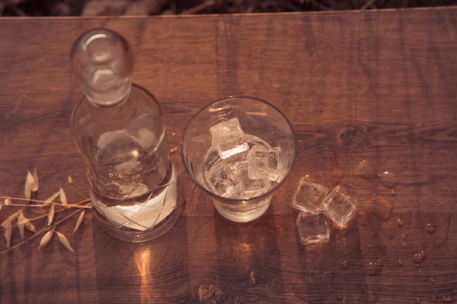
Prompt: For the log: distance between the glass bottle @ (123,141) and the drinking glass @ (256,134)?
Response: The real-world distance between the glass bottle @ (123,141) and the drinking glass @ (256,134) is approximately 12.2 centimeters.

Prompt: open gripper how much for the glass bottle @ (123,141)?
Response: Side to side, the width of the glass bottle @ (123,141) is about 7.0 centimeters.

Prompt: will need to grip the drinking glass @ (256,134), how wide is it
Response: The breadth of the drinking glass @ (256,134) is about 9.5 centimeters.

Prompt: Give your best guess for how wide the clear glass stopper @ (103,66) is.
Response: For the clear glass stopper @ (103,66), the width is 4.2 centimeters.

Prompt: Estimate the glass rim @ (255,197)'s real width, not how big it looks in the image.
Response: Width-wise, the glass rim @ (255,197) comes in at 8.9 centimeters.

